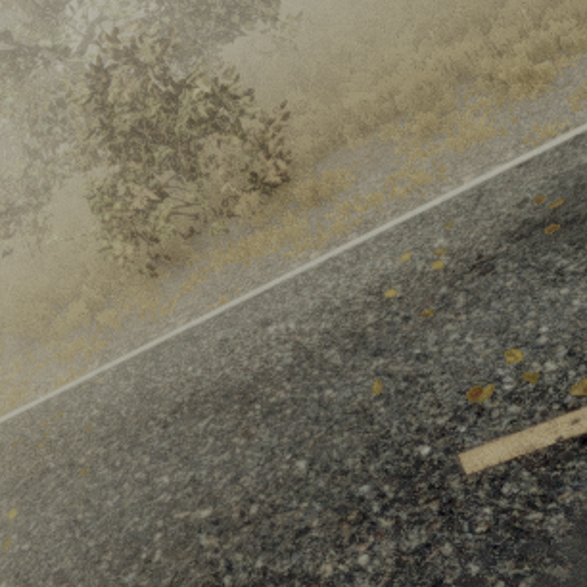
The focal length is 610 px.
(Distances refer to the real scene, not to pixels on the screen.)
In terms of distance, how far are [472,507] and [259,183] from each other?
18.7ft

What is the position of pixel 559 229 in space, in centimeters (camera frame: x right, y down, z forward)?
(228, -59, 584)

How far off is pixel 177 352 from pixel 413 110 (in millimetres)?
5273

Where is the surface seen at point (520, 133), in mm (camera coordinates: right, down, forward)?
(2712, -1997, 7959)

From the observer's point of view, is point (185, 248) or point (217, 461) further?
point (185, 248)

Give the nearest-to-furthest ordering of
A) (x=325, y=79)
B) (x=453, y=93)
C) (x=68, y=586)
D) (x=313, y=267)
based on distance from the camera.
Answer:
1. (x=68, y=586)
2. (x=313, y=267)
3. (x=453, y=93)
4. (x=325, y=79)

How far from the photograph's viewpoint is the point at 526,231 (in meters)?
6.05

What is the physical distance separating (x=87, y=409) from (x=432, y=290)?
4354 millimetres

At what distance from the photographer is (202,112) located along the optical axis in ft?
27.3

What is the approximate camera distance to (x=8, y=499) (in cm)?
666

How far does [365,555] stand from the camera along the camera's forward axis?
421cm

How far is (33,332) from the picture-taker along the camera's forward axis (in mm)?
10492

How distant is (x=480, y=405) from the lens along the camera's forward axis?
15.4 feet

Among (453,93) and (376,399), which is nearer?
(376,399)

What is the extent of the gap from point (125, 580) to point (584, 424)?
3547 millimetres

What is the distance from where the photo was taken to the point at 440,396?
4.95 metres

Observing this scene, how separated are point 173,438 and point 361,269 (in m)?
2.70

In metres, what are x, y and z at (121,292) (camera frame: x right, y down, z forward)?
(-2.95, -0.03, 10.09)

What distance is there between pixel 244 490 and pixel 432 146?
5628mm

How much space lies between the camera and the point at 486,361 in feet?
16.4

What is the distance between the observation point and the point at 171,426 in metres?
6.27

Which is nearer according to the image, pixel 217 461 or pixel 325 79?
pixel 217 461

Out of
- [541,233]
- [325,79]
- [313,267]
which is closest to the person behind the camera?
[541,233]
